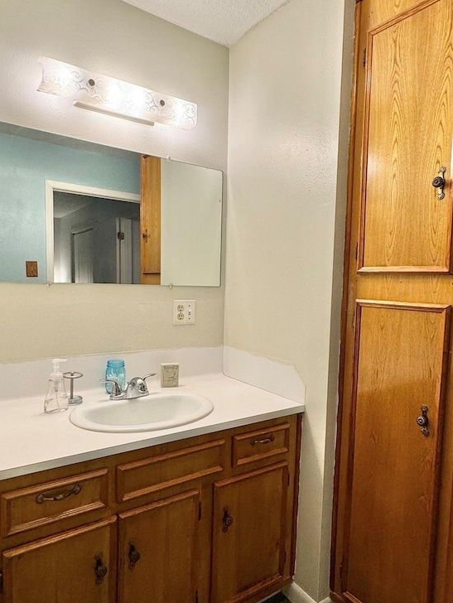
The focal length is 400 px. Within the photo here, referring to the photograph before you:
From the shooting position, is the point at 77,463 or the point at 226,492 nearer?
the point at 77,463

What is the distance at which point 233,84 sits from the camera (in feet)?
6.46

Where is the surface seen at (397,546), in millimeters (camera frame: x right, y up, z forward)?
(563, -807, 1298)

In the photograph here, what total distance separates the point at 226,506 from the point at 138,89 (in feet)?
5.37

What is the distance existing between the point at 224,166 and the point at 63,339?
43.6 inches

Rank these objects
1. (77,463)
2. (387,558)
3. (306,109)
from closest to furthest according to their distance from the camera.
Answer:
(77,463) → (387,558) → (306,109)

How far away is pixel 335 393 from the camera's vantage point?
1514 millimetres

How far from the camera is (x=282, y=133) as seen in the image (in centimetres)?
168

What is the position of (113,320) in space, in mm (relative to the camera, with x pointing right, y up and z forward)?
(-478, -80, 1722)

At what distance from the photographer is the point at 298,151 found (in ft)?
5.28

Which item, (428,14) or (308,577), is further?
(308,577)

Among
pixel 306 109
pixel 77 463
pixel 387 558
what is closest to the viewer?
pixel 77 463

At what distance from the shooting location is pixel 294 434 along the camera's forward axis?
158 centimetres

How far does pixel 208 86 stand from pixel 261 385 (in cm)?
141

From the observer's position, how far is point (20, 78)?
1478 millimetres

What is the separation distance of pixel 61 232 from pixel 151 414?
2.60ft

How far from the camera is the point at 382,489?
1.35 meters

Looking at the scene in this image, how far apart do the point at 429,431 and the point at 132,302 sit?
1232mm

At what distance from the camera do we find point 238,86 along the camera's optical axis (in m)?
1.93

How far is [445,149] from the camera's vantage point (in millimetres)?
1177

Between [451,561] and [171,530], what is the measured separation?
33.6 inches

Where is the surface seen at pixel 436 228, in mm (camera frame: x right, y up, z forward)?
(628, 219, 1200)
